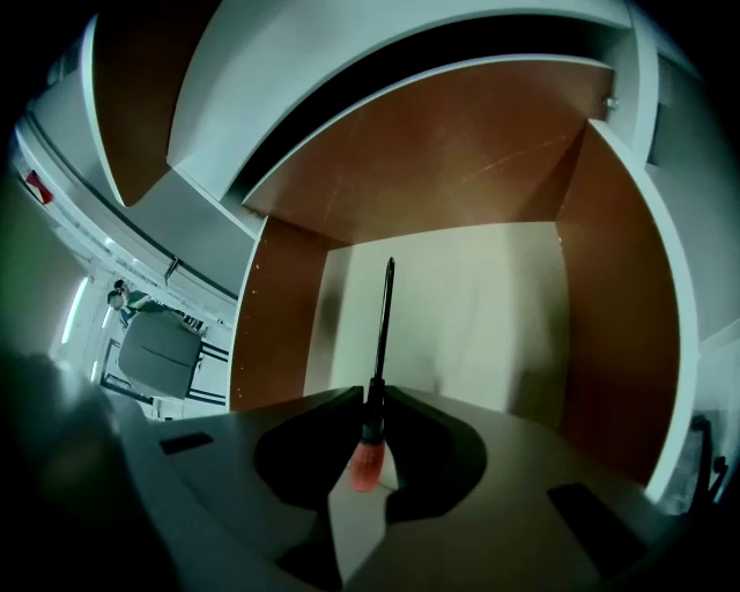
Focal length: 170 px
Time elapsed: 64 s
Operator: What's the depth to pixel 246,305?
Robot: 15.3 cm
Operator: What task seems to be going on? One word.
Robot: Storing
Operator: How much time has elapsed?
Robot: 64 seconds
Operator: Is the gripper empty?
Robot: No, it isn't.
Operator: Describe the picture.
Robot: A gripper holds a screwdriver with a reddish handle in front of an open brown and white compartment, with a room and a chair visible to the left.
